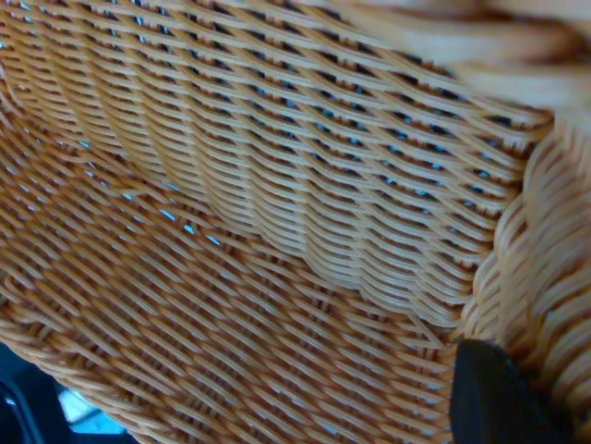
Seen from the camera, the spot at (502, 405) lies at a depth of 10cm.
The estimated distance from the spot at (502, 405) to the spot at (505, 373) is 1cm.
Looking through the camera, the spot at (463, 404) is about 11cm away.
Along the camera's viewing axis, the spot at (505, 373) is 11cm out.
